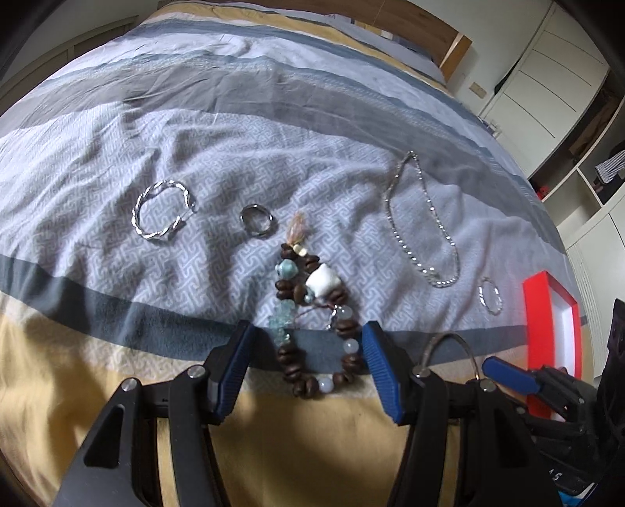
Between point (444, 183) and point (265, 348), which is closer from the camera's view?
point (265, 348)

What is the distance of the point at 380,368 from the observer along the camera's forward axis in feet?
0.281

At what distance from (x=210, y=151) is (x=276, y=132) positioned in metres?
0.063

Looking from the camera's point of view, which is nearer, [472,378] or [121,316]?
[121,316]

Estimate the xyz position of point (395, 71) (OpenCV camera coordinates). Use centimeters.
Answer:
(32.5, -72.0, 64.4)

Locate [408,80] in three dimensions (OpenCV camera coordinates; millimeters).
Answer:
(344, -633, 602)

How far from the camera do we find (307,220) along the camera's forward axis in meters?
0.146

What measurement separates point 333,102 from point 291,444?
0.336 metres

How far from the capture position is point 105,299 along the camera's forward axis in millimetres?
85

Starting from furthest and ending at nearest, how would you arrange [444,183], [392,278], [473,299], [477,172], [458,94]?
[458,94]
[477,172]
[444,183]
[473,299]
[392,278]

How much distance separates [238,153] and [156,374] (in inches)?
5.89

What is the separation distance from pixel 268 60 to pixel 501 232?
1.511 feet

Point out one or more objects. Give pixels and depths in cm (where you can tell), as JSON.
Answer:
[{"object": "silver chain", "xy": [426, 222]}, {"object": "bedcover", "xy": [274, 129], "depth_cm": 18.5}, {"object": "small thin ring", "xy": [490, 295]}, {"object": "red box", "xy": [551, 343]}, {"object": "plain ring", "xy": [258, 220]}, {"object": "beaded bracelet", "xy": [313, 312]}]

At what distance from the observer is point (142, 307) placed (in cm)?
9.3

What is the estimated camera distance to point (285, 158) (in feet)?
0.549

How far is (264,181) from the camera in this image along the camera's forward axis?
0.492ft

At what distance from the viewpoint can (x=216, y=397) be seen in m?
0.064

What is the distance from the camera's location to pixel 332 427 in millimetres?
93
